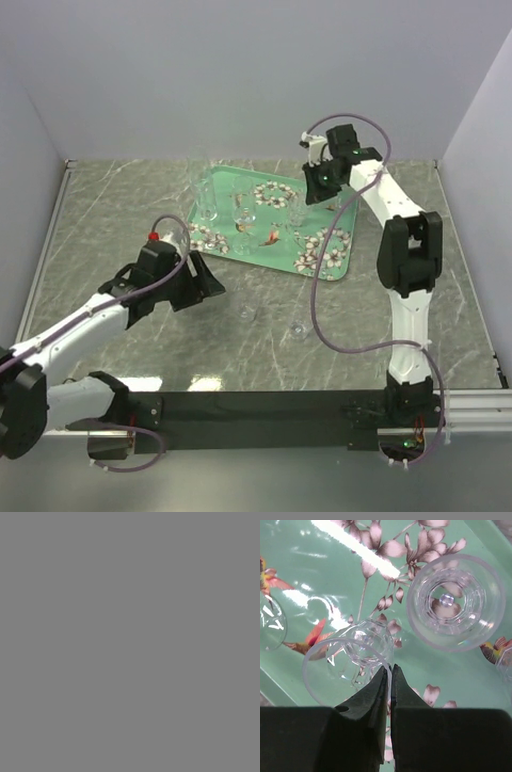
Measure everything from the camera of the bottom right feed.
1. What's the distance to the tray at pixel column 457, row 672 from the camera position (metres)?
0.217 m
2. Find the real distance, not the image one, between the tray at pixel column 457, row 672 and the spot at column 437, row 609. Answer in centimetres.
7.1 cm
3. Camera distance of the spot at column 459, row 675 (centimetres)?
21.7 cm
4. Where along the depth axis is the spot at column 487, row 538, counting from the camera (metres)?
0.176 m
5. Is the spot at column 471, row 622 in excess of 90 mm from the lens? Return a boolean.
true
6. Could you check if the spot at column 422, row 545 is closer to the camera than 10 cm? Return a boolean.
false
